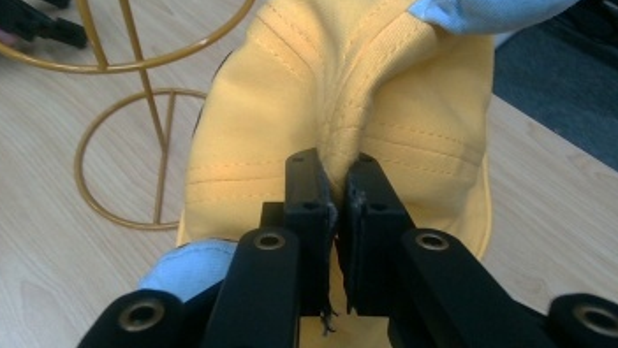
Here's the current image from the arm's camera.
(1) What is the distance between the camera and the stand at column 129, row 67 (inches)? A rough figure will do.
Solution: 7 in
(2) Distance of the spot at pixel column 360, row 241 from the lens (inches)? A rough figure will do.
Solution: 3 in
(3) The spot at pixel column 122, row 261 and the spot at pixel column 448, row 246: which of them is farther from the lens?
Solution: The spot at pixel column 122, row 261
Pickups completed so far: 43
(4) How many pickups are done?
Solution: 43 pickups
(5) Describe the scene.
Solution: A black gripper is pinching a yellow fabric item with light blue parts, which looks like a cap. Behind it are a gold wire stand and a pale wood-look floor. A dark blue area is visible on the right.
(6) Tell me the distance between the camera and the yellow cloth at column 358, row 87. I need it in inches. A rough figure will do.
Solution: 4 in
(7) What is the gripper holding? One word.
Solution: Fabric
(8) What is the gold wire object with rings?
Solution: It looks like a wire stand made of gold-coloured rings and rods.
